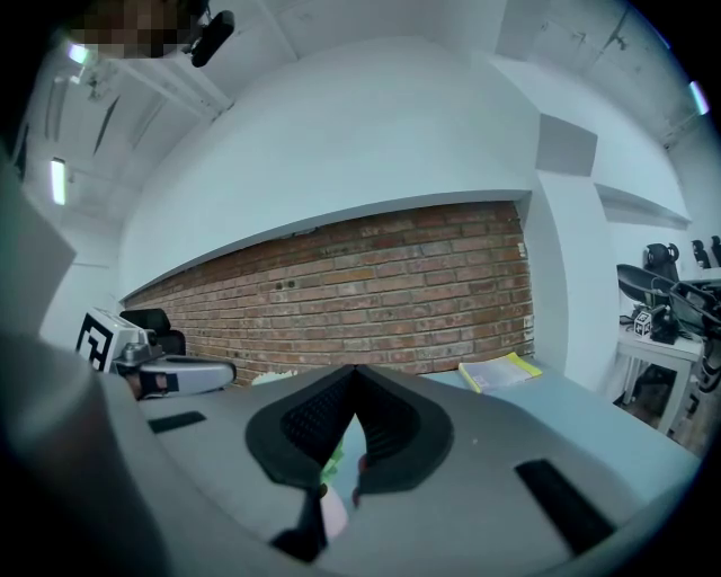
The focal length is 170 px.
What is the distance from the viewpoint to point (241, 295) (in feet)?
2.75

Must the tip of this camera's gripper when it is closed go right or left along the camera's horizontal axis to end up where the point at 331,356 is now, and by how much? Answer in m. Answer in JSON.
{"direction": "left", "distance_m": 0.105}

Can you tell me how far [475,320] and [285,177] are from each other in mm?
998

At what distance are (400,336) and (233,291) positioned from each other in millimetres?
920

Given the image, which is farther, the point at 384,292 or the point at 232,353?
the point at 232,353

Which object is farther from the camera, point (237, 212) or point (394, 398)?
point (237, 212)

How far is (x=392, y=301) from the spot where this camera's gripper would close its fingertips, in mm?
577

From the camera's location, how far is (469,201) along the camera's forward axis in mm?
554

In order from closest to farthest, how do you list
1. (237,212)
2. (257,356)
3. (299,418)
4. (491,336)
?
(299,418) < (491,336) < (237,212) < (257,356)

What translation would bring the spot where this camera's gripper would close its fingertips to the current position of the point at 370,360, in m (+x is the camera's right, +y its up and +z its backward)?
(0.060, -0.270, -0.566)

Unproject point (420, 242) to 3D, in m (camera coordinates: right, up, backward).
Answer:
(0.254, 0.160, -0.648)

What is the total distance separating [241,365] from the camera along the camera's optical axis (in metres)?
0.83

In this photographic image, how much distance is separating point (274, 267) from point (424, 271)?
690mm

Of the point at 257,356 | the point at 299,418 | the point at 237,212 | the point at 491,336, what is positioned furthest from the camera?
the point at 257,356

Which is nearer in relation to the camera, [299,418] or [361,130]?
[299,418]

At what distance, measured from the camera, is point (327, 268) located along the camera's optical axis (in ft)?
2.40

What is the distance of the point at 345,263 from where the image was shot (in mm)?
713

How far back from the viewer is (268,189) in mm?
663

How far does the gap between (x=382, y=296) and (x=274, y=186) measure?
2.220 feet

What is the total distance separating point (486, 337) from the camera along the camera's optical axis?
574 millimetres

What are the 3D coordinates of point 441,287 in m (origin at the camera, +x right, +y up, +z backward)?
(0.327, -0.020, -0.625)

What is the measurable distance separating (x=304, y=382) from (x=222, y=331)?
1.16 meters

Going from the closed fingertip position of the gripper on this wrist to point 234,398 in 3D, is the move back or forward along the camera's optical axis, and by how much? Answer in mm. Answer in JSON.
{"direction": "back", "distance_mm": 57}

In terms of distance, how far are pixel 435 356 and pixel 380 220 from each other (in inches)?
23.77

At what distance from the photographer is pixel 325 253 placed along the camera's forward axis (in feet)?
2.41

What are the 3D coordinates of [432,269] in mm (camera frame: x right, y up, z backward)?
(294, 51, -635)

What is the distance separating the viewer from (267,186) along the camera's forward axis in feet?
2.18
